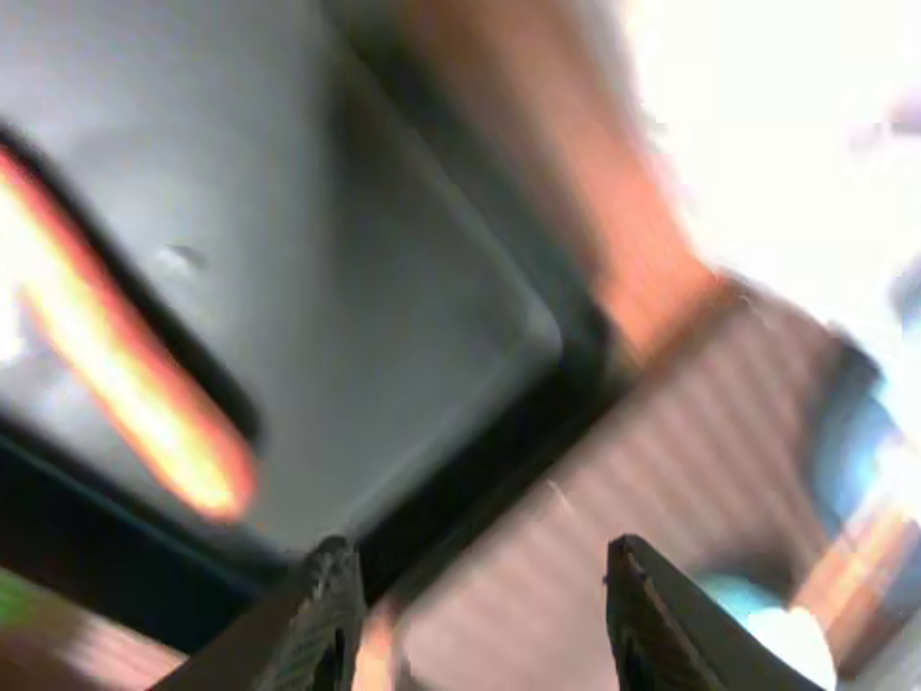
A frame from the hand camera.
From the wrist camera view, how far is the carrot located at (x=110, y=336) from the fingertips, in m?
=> 0.152
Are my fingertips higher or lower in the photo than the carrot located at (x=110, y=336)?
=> lower
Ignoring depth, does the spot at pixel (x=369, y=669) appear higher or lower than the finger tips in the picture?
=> lower
